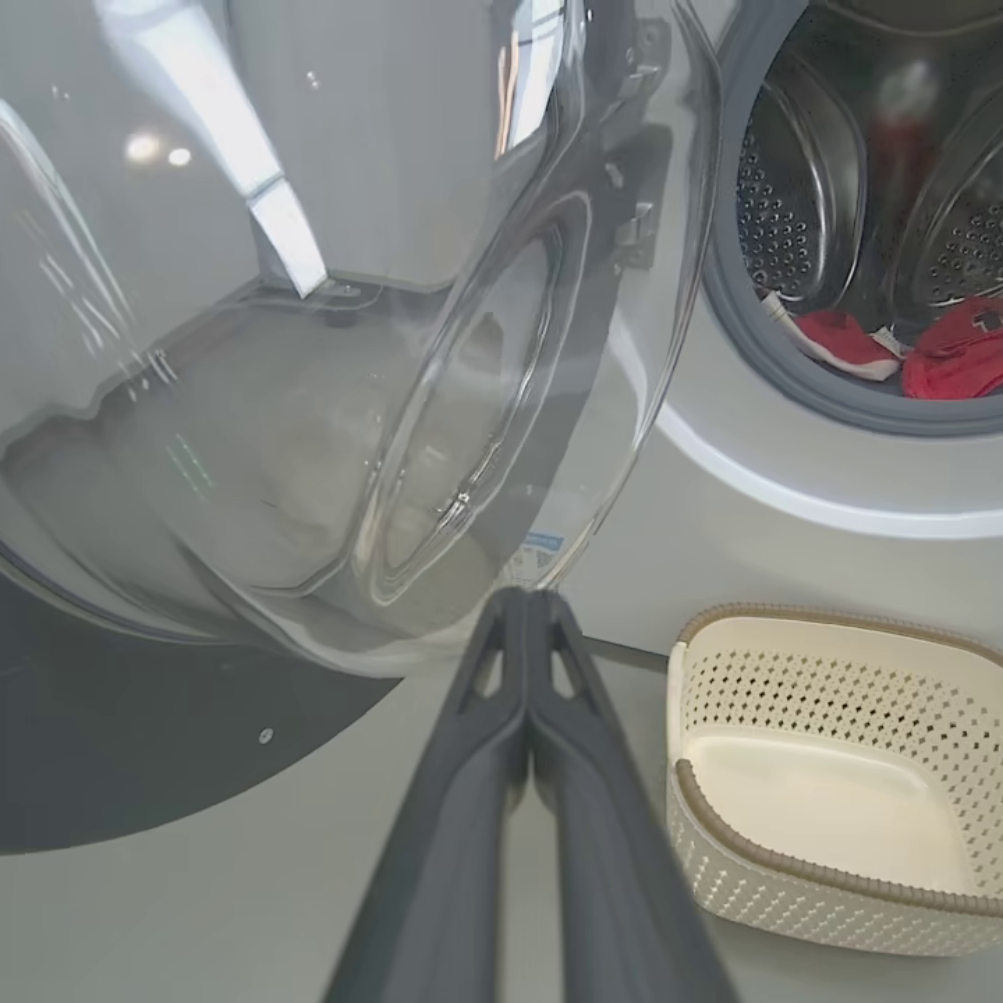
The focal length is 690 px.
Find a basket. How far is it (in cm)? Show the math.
Pixel: (883, 830)
Edges: (873, 951), (913, 627)
Apparent span = √((913 − 873)² + (951 − 627)²) = 326 px
Actual span ≈ 22.5 cm
Distance = focal length × actual span / apparent span = 690 × 22.5 / 326 = 47.6 cm
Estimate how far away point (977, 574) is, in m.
0.47
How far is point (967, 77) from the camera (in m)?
0.53
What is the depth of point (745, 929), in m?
0.46
